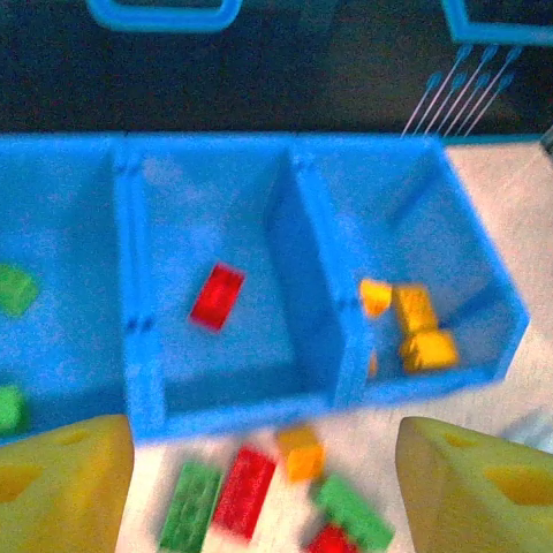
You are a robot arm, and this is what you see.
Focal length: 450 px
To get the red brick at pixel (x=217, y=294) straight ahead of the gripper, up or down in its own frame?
down
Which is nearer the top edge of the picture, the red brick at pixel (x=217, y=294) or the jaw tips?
the red brick at pixel (x=217, y=294)
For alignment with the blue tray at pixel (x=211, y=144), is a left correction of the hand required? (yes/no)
yes
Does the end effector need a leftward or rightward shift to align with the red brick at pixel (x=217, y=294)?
left
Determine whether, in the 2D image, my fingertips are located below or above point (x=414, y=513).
above
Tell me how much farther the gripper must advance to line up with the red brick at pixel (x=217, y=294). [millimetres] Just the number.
295
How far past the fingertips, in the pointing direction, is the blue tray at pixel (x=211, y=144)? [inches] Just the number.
13.0
